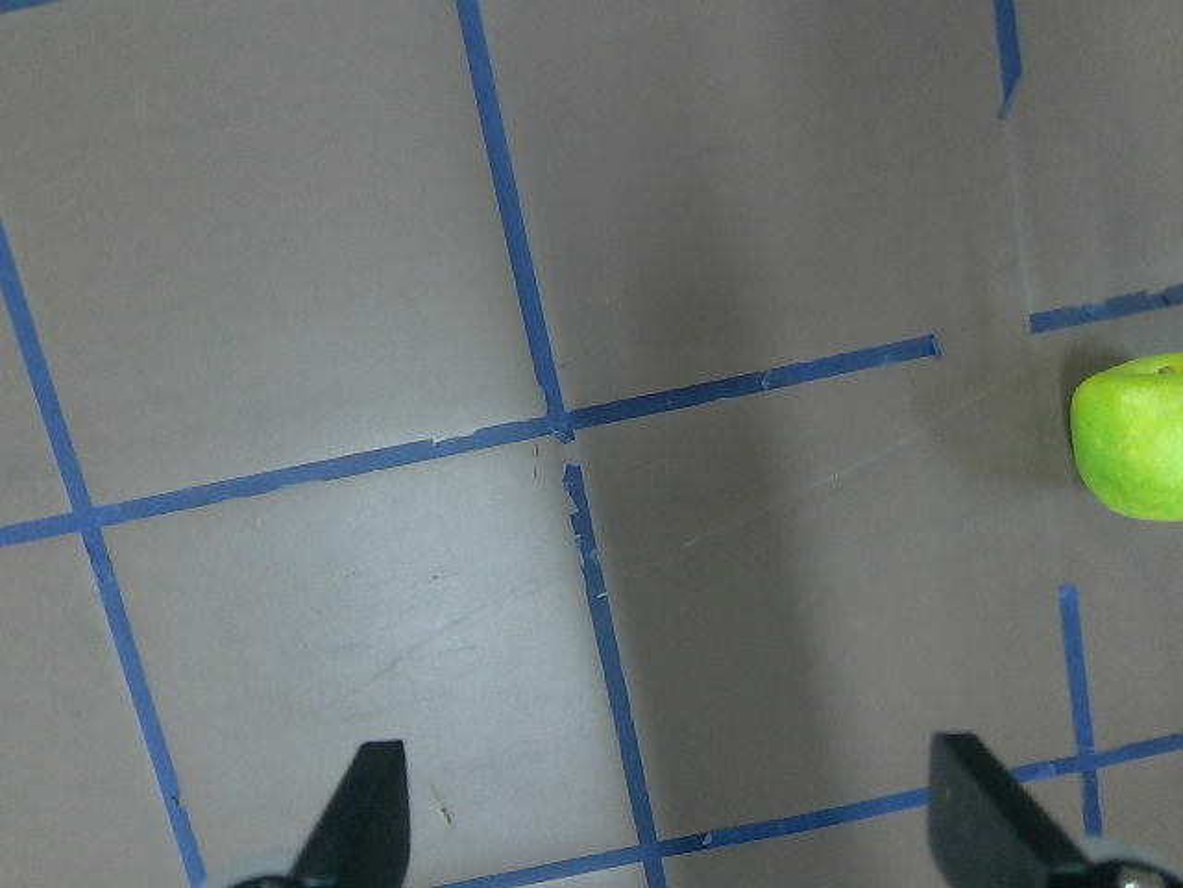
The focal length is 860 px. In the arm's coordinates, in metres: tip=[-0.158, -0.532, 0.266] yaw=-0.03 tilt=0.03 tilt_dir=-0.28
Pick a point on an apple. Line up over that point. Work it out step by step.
Apple: at (1128, 407)
Going straight down, the gripper lands at: (607, 496)
Error right in the picture ~ 0.233 m
Error up in the picture ~ 0.043 m
Picture right, in the arm's axes = (cos(yaw), sin(yaw)) = (cos(-0.03), sin(-0.03)) = (1.000, -0.030)
Picture up, in the arm's axes = (-sin(yaw), cos(yaw)) = (0.030, 1.000)
Move = error right * picture right + error up * picture up = 0.233 * (1.000, -0.030) + 0.043 * (0.030, 1.000) = (0.234, 0.036) m
Goal = tip + move = (-0.158, -0.532) + (0.234, 0.036) = (0.076, -0.496) m
Distance to move = sqrt(0.234**2 + 0.036**2) = 0.237 m
Already lined up (within 0.02 m)? 0.237 >= 0.02, so no
